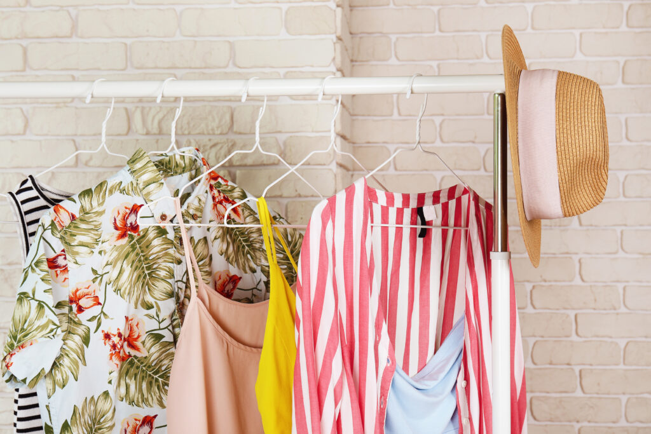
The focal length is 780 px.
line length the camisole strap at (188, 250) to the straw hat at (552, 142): 0.59 m
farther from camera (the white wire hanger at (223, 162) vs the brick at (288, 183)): the brick
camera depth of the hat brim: 1.06 m
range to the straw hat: 1.06 m
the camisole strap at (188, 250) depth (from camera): 1.26 m
